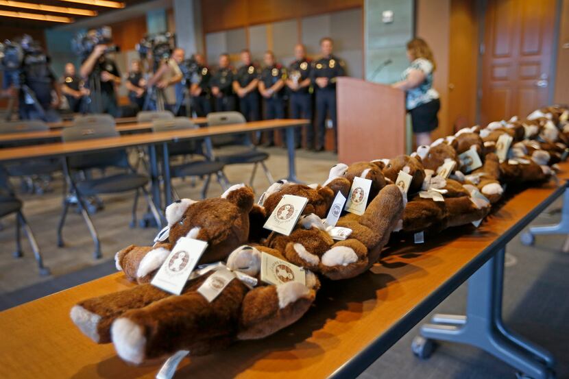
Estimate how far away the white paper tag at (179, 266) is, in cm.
65.5
